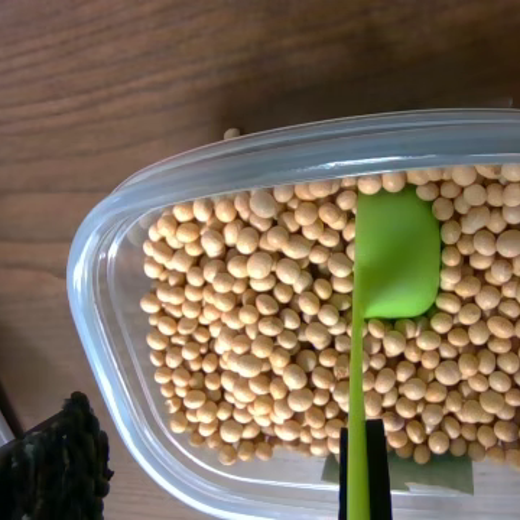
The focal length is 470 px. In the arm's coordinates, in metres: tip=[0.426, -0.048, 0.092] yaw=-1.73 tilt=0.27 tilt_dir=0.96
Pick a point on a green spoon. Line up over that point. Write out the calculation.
Green spoon: at (396, 286)
Spot straight below the gripper: (360, 323)
Gap right in the picture ≈ 0.011 m
Gap up in the picture ≈ 0.014 m
Picture right, in the arm's axes = (cos(yaw), sin(yaw)) = (cos(-1.73), sin(-1.73)) = (-0.159, -0.987)
Picture up, in the arm's axes = (-sin(yaw), cos(yaw)) = (0.987, -0.159)
Move = gap right * picture right + gap up * picture up = 0.011 * (-0.159, -0.987) + 0.014 * (0.987, -0.159) = (0.012, -0.013) m
Goal = tip + move = (0.426, -0.048) + (0.012, -0.013) = (0.438, -0.061) m
Length of the move = sqrt(0.012^2 + (-0.013)^2) = 0.018 m
Lined up to begin with (within 0.02 m)? 0.018 < 0.02, so yes
